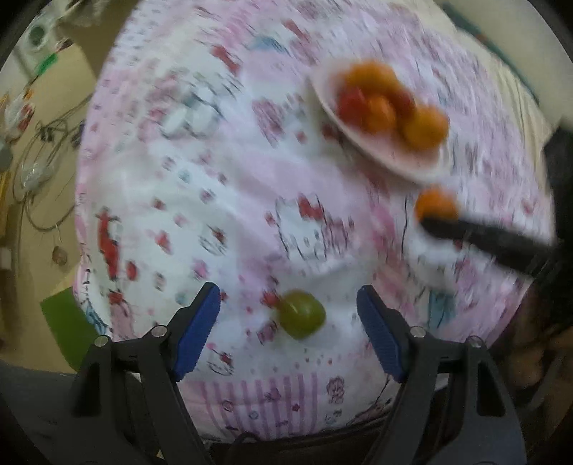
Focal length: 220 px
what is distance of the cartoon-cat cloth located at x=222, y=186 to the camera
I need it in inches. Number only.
5.9
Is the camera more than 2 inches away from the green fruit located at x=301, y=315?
yes
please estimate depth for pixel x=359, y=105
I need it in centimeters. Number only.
18.5
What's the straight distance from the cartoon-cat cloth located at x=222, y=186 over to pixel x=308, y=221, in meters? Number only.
0.070
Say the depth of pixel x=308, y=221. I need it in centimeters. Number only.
17.0
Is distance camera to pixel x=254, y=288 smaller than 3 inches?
no
